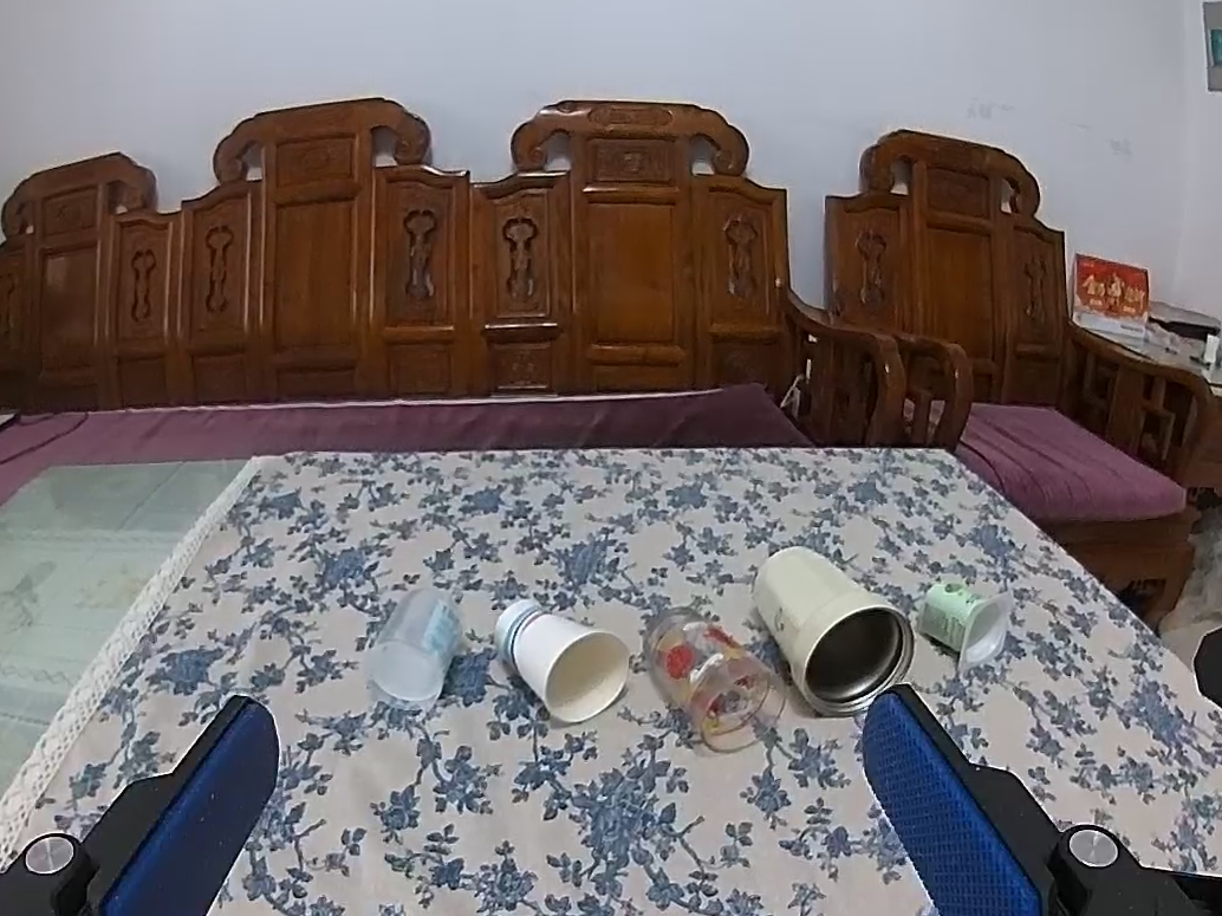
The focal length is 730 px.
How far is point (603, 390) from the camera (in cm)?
156.7
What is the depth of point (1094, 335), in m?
1.438
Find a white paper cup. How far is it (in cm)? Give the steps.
Location: (571, 662)
Edge pixels: (496, 640), (620, 692)
Size in pixels = √((620 - 496)² + (692 - 640)²) = 134 px
True size ≈ 9.7 cm
Depth = focal length · true size / size in pixels = 730 · 9.7 / 134 = 52.8 cm
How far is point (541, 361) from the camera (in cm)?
155.0
